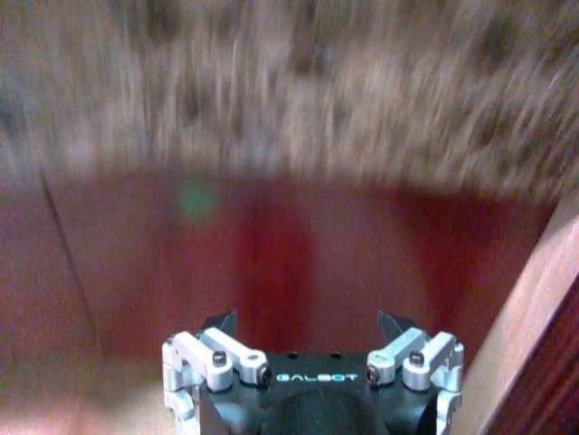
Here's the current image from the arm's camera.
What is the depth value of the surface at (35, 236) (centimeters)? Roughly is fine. 49
